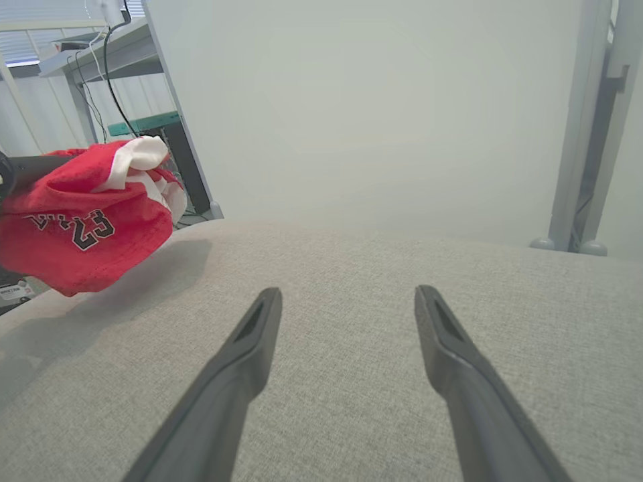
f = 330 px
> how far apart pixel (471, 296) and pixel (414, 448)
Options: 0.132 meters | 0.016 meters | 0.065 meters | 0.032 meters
0.132 meters
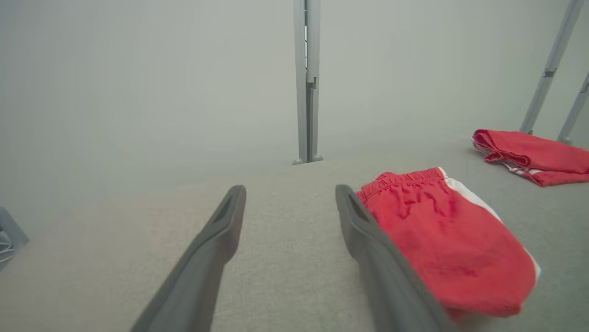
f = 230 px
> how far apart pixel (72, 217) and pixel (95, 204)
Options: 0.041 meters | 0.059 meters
0.041 meters
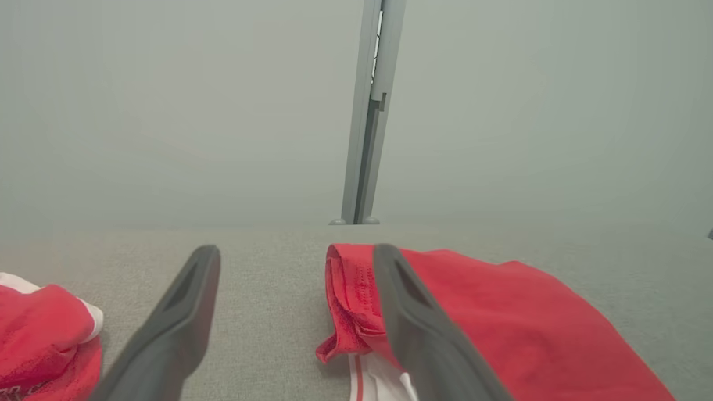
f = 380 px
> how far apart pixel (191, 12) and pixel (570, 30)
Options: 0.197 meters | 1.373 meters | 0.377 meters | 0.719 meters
0.719 meters
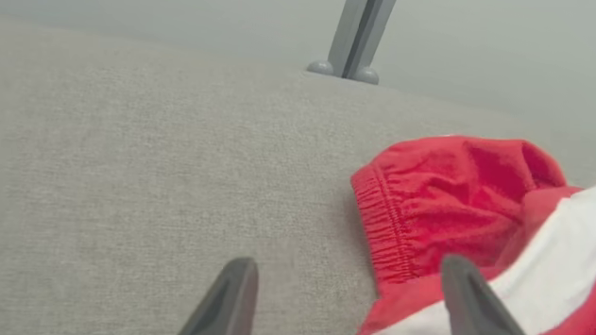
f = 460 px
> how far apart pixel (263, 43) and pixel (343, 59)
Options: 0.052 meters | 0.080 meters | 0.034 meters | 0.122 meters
0.122 meters
